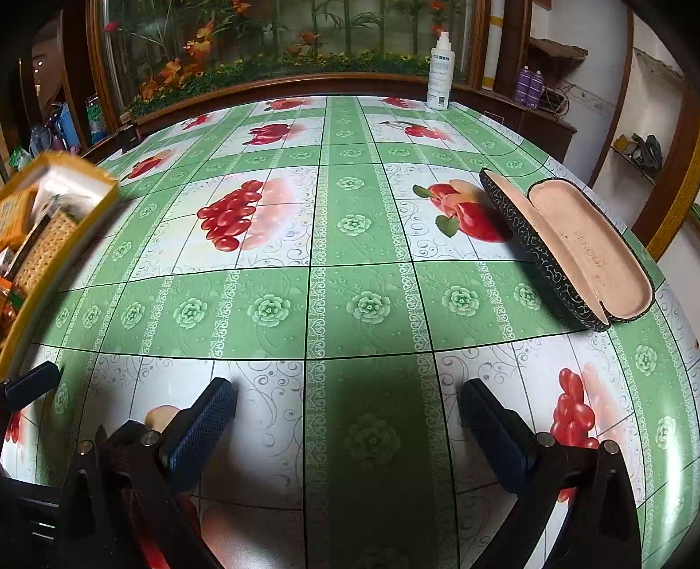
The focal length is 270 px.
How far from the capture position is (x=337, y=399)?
0.110 meters

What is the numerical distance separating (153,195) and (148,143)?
342 millimetres

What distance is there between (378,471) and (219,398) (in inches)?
2.73

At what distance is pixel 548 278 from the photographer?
0.412 feet

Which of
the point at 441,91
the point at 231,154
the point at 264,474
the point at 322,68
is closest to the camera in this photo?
the point at 264,474

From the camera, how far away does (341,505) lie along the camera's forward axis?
3.16 inches

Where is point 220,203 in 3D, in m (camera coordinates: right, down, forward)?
(-0.109, -0.070, 0.206)

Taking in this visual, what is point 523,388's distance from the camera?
109 millimetres

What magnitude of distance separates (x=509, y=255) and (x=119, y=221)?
364mm

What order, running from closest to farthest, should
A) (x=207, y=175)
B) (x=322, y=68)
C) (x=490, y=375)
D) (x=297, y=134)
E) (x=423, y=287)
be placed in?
(x=490, y=375) → (x=423, y=287) → (x=207, y=175) → (x=297, y=134) → (x=322, y=68)

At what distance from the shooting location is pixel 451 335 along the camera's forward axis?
0.130m

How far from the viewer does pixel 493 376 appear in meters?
0.114

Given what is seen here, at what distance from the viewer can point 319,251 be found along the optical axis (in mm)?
167

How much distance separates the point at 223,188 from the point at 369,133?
194mm

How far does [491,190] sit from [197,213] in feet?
0.768

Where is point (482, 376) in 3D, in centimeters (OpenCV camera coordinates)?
(6.4, 4.3, 11.5)

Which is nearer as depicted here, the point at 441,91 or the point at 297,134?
the point at 297,134

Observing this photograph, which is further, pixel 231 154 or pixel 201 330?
pixel 231 154

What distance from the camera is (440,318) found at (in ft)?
0.447

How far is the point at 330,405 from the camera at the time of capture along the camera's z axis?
108 mm

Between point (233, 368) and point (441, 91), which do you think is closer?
point (233, 368)

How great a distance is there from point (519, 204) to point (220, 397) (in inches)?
8.19

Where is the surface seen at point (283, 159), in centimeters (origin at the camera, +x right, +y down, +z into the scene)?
(-6.9, -13.2, 25.9)
